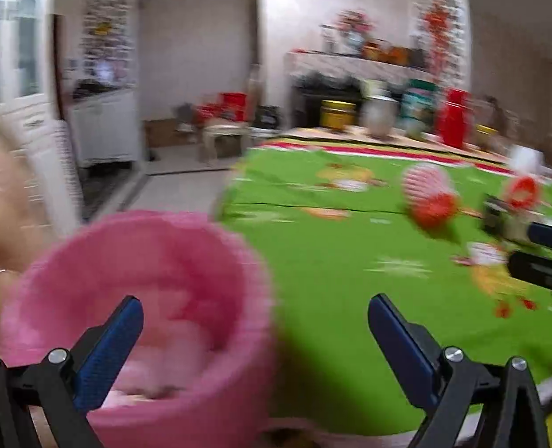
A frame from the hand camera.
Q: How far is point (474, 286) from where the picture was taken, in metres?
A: 0.243 metres
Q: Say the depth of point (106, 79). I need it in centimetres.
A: 246.9 centimetres
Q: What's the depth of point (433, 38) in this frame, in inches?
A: 80.8 inches
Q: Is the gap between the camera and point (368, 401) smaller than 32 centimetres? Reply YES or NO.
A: YES
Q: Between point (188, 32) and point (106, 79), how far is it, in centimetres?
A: 136.8 centimetres
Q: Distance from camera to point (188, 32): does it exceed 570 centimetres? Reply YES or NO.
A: NO
